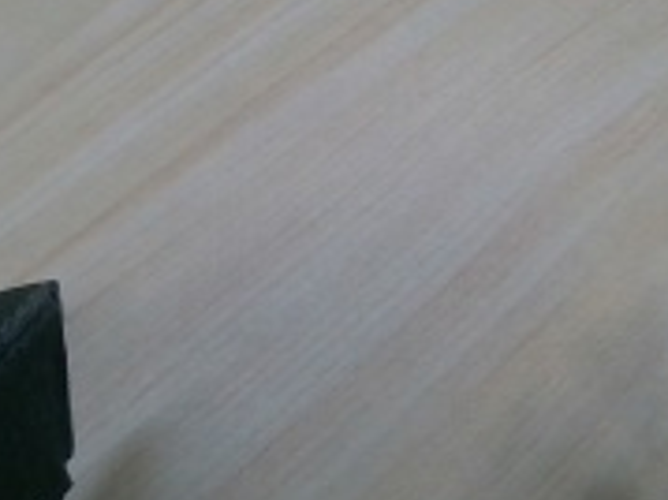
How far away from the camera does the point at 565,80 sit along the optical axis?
0.498 feet

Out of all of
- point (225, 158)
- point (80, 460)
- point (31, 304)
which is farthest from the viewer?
point (225, 158)

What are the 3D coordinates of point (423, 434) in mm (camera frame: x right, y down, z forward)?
(13, 27, 117)

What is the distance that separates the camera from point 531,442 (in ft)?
0.383

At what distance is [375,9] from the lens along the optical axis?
6.30 inches

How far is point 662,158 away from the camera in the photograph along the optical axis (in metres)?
0.143

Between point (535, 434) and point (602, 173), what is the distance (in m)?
0.050

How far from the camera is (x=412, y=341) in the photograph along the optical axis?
12.4cm

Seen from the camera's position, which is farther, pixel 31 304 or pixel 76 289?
pixel 76 289

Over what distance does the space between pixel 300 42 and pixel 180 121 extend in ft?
0.093

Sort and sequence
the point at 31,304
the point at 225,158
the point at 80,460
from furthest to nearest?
the point at 225,158 > the point at 80,460 > the point at 31,304

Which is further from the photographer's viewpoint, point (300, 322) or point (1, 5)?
point (1, 5)

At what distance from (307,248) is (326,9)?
0.177 ft

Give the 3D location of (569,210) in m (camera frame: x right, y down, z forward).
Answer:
(0.039, -0.006, 0.137)

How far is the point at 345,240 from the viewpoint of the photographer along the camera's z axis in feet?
0.437

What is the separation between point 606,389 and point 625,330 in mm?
11

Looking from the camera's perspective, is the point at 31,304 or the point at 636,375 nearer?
the point at 31,304

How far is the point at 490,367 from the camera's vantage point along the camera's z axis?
123mm

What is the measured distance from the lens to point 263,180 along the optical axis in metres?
0.139

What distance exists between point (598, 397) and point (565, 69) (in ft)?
0.212

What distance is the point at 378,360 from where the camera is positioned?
0.402 feet

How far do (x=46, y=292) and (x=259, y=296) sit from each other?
0.143ft

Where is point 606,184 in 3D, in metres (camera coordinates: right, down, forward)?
(0.047, -0.011, 0.140)
